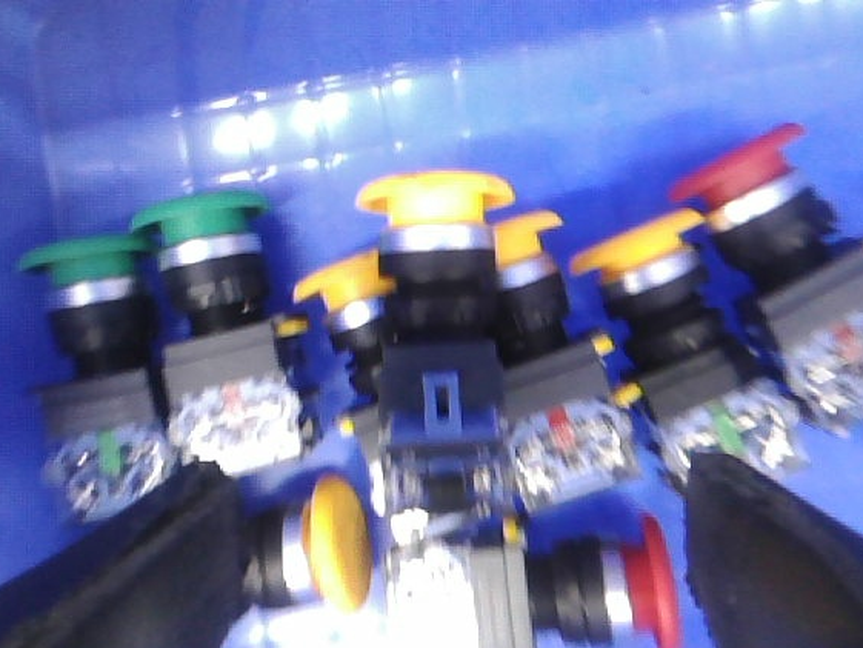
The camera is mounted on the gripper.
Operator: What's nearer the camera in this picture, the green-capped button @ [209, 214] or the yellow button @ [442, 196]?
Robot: The yellow button
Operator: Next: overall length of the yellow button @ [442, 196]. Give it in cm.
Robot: 3.8 cm
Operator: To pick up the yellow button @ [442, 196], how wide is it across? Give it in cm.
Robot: 1.2 cm
